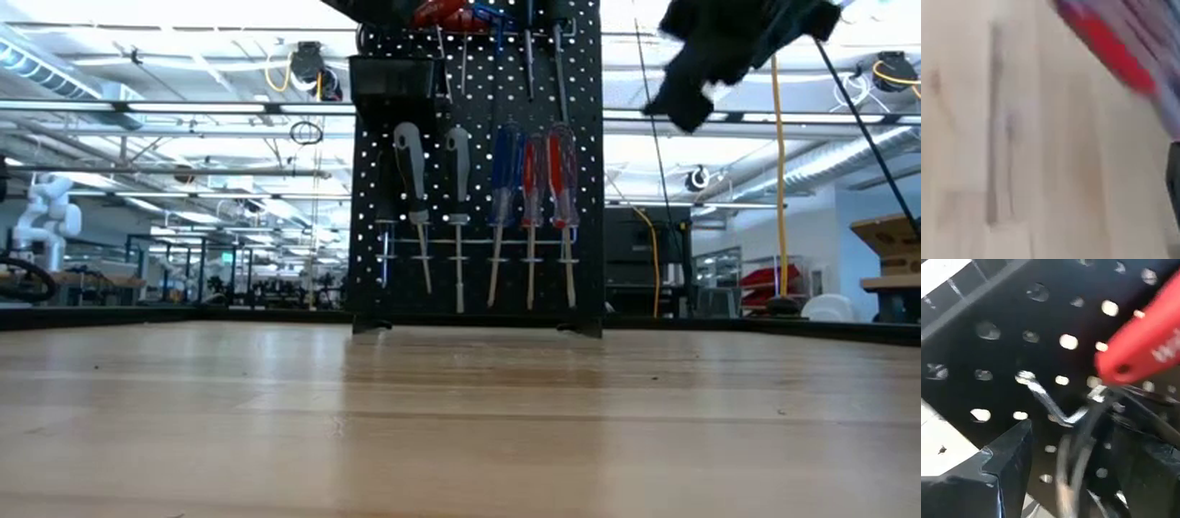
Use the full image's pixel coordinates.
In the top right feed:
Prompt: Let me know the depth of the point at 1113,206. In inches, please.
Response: 14.2in.

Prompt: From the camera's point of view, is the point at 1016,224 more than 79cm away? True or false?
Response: False.

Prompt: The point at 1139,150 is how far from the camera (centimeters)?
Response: 37.8cm.

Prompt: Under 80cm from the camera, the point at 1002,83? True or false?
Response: True.

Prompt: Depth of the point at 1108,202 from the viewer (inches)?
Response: 14.3in.

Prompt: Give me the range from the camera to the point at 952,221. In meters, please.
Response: 0.375m.

